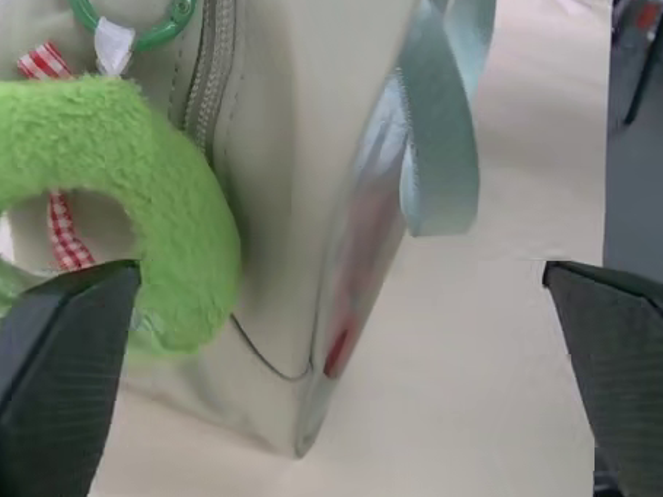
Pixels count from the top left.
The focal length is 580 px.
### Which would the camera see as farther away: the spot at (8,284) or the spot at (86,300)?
Probably the spot at (8,284).

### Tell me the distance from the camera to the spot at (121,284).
It's roughly 0.089 meters from the lens.

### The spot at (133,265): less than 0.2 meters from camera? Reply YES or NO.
YES.

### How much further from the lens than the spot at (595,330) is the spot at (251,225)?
It's 0.036 meters farther away.

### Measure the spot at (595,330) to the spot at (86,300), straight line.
About 0.074 meters.

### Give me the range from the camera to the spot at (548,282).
Around 0.105 meters.

